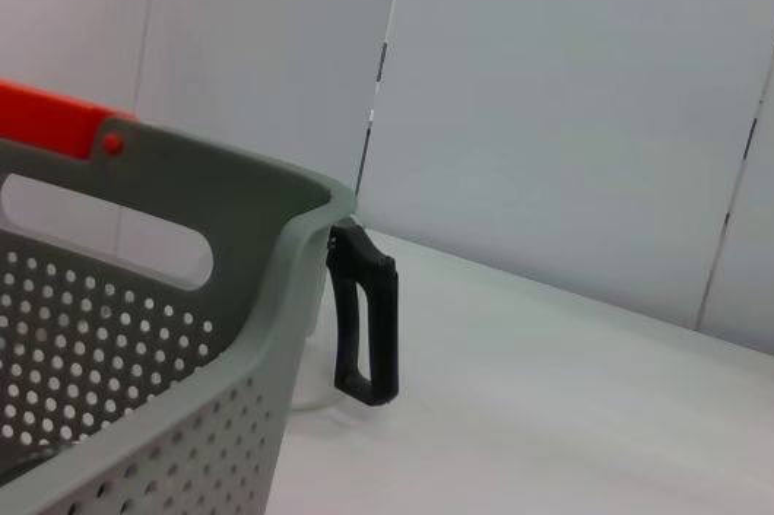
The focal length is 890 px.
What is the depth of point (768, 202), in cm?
87.0
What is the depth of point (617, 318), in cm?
86.6
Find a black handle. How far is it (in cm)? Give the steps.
Location: (355, 260)
Edges: (360, 226), (371, 404)
Apparent size = √((371 - 360)² + (404 - 226)²) = 178 px
True size ≈ 11.0 cm
Depth = focal length · true size / apparent size = 890 · 11.0 / 178 = 55.0 cm
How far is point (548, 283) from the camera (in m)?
0.942
